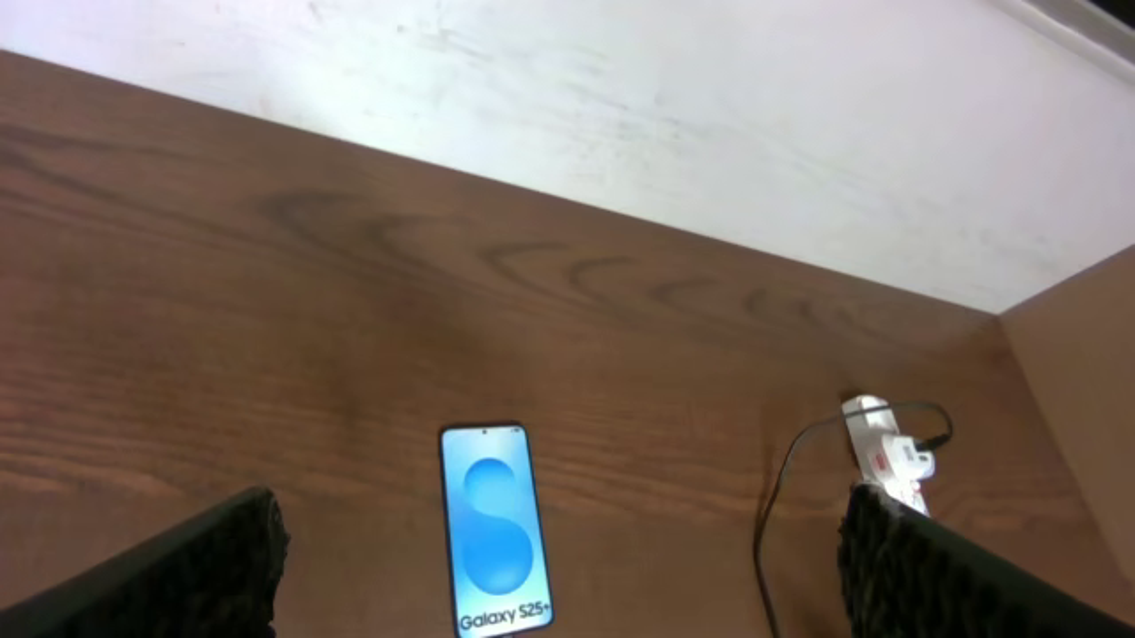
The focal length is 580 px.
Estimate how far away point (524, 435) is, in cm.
49.2
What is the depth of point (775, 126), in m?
0.586
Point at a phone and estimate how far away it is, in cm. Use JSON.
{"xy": [493, 539], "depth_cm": 44.0}
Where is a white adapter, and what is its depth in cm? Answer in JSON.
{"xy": [896, 466], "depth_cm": 60.0}
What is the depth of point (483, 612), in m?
0.417
